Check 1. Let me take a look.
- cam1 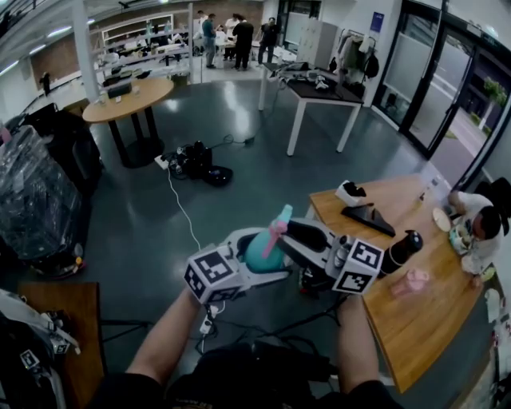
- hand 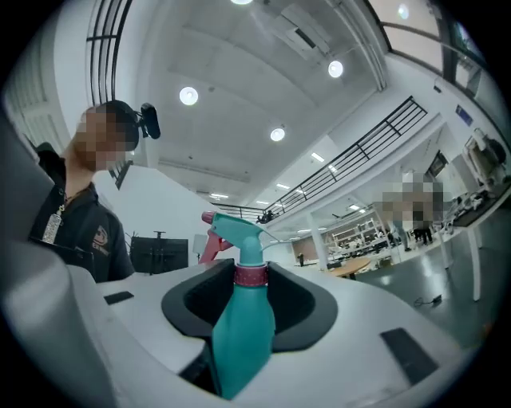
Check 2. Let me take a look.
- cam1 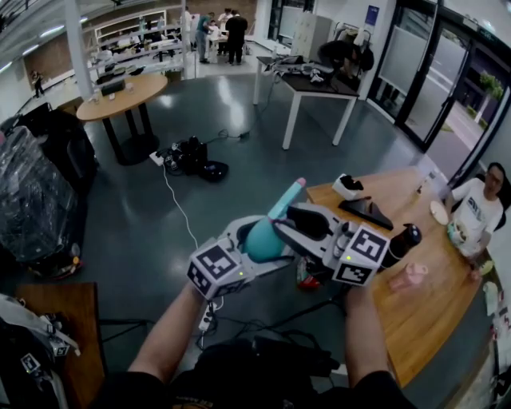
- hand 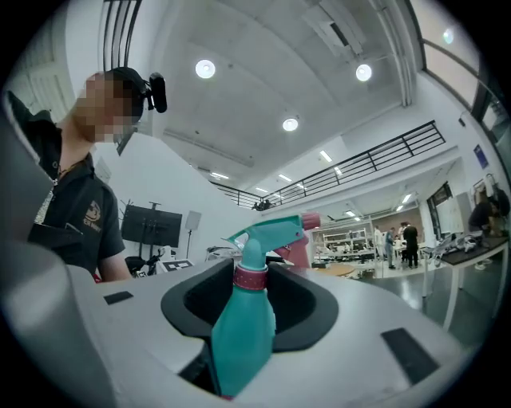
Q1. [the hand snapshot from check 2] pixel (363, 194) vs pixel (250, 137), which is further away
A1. pixel (250, 137)

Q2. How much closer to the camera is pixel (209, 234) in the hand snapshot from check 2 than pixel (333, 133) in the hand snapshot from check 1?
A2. 80 centimeters

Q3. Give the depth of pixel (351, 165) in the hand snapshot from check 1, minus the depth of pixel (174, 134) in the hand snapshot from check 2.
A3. -124 centimeters

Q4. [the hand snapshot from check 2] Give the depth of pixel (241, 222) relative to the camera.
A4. roughly 397 centimeters

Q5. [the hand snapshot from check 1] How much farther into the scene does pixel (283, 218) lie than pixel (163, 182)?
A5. roughly 219 centimeters

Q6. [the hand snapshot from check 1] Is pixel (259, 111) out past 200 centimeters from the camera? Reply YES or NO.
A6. YES

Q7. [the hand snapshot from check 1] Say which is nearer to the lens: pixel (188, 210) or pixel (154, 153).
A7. pixel (188, 210)

